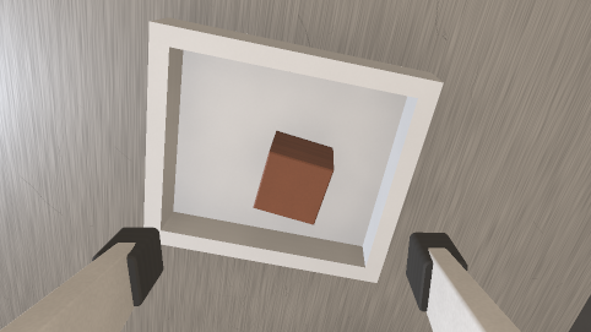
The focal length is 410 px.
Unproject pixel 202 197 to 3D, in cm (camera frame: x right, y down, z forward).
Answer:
(-4.4, 1.5, 20.0)

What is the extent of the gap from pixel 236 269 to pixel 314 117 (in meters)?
0.10

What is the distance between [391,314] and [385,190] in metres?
0.09

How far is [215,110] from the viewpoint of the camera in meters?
0.18

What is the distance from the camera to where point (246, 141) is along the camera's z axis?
187 millimetres

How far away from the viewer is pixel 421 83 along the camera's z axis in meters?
0.15

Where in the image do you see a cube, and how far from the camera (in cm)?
(294, 177), 16.3 cm

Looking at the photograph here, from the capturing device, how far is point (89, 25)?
17.5 centimetres

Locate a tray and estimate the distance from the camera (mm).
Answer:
[237,128], 185 mm

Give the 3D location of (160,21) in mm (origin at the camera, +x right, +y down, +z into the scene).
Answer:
(-50, -53, 158)

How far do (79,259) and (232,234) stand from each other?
0.09 meters

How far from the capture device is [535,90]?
0.565 feet

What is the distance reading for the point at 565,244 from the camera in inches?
7.88

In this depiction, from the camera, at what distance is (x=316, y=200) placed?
16.7cm

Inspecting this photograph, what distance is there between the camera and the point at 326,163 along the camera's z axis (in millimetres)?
166

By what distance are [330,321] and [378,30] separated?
0.15m
